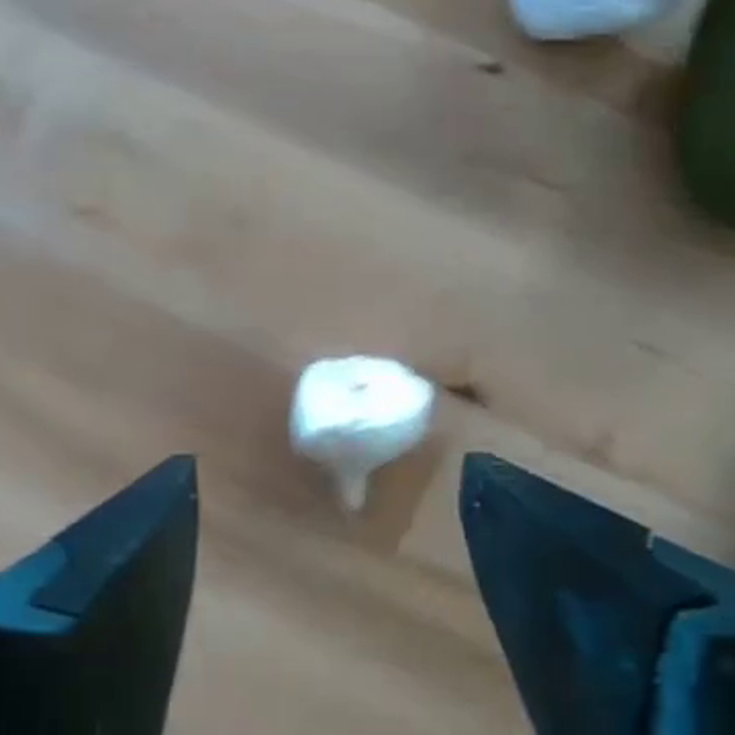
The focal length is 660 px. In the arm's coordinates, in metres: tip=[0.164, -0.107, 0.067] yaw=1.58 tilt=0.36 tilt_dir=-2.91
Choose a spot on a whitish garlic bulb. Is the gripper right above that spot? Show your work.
Whitish garlic bulb: pixel (360, 411)
Going straight down, the gripper lands at: (341, 441)
Error right in the picture: about 0.005 m
Error up in the picture: about 0.007 m
Picture right, in the arm's axes = (cos(yaw), sin(yaw)) = (cos(1.58), sin(1.58)) = (-0.009, 1.000)
Picture up, in the arm's axes = (-sin(yaw), cos(yaw)) = (-1.000, -0.009)
Move = error right * picture right + error up * picture up = 0.005 * (-0.009, 1.000) + 0.007 * (-1.000, -0.009) = (-0.007, 0.005) m
Goal = tip + move = (0.164, -0.107) + (-0.007, 0.005) = (0.157, -0.102) m
Distance to move = sqrt((-0.007)^2 + 0.005^2) = 0.009 m
Lined up (within 0.02 m)? 0.009 < 0.02, so yes
